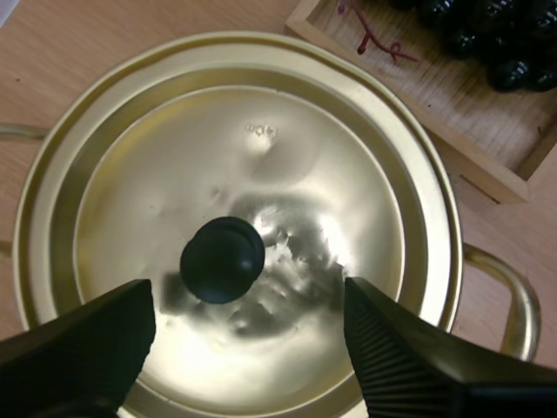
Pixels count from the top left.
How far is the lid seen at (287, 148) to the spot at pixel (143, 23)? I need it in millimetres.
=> 146 mm
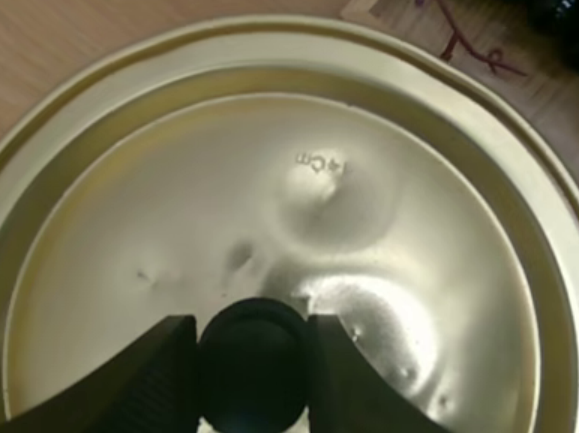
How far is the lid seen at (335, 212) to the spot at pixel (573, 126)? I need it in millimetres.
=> 126 mm
